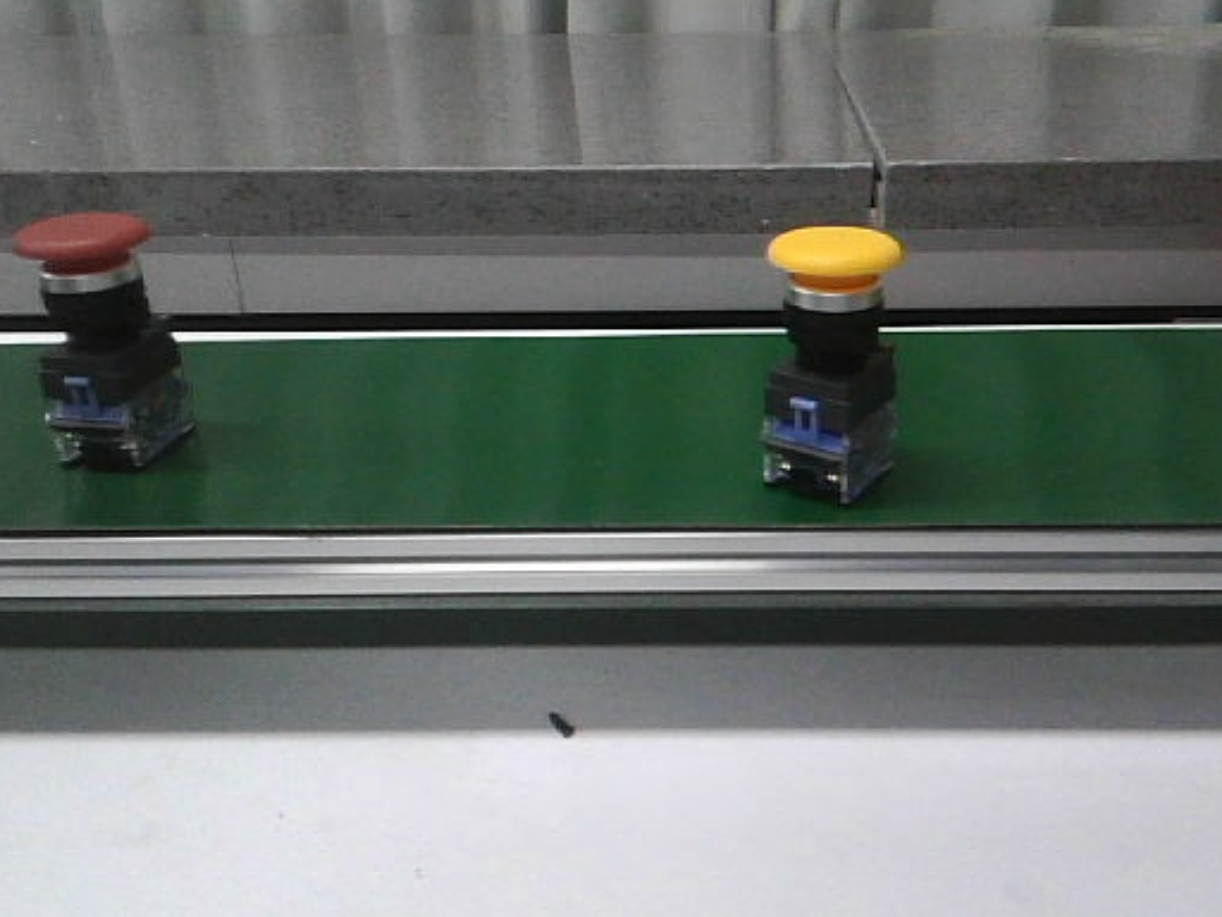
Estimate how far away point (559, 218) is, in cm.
65.6
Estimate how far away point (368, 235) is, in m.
0.68
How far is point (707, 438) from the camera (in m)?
0.39
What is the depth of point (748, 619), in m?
0.41
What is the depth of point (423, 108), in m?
1.28
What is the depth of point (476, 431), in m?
0.40
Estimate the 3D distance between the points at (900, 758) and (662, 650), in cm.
9.1
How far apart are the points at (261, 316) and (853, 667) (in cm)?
46.6
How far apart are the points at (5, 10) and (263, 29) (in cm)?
28.4
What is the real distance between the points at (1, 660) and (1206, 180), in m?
0.60
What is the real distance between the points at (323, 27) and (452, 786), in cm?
114.7
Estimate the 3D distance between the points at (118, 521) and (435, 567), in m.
0.09
